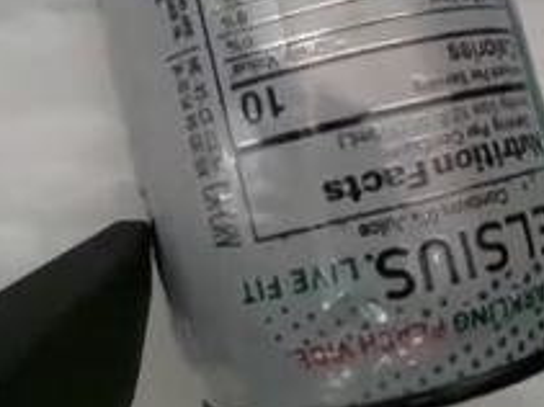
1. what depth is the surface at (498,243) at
Around 90 millimetres.
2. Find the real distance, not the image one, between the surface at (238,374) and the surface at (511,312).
It comes to 30 millimetres.
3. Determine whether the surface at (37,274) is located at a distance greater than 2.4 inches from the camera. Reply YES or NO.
YES
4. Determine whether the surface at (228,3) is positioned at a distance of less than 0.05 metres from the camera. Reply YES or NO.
NO
